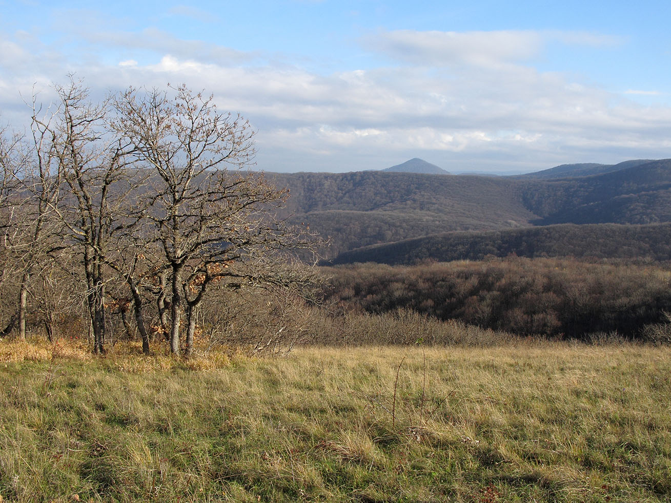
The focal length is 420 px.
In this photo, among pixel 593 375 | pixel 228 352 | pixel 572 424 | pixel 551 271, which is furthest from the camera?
pixel 551 271

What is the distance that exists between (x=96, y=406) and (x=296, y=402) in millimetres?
2604

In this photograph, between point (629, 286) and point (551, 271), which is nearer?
point (629, 286)

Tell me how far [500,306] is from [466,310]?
435 cm

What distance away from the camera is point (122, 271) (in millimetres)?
8276

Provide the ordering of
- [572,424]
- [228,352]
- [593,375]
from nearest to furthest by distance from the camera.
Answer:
[572,424]
[593,375]
[228,352]

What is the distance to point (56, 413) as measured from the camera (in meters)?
5.19

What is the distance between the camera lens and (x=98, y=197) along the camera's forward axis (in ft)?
35.0

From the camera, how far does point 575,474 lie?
11.9 feet

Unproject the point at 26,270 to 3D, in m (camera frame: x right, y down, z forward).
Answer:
(-6.36, 0.40, 8.64)

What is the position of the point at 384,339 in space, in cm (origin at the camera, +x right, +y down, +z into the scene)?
(400, 715, 3423)

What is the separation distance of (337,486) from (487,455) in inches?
61.2

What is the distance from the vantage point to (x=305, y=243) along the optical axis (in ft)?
27.6

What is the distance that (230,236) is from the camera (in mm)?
8056

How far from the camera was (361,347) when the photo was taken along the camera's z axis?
49.7 feet

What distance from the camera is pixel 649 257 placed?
67.8m

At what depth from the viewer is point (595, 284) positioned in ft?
173

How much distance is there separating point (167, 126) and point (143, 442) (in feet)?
18.5

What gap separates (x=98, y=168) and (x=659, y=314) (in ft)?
175

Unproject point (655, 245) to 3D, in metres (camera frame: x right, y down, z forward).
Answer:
(54.56, -0.99, 71.98)

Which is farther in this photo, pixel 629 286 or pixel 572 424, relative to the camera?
pixel 629 286

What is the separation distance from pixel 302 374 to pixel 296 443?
3052 millimetres
